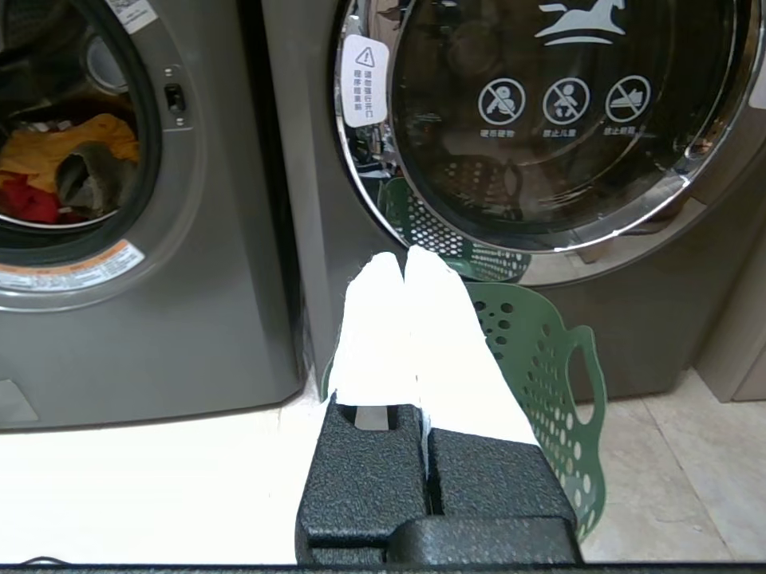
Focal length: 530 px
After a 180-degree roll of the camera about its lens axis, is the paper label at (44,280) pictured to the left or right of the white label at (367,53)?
right
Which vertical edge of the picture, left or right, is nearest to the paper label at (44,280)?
left
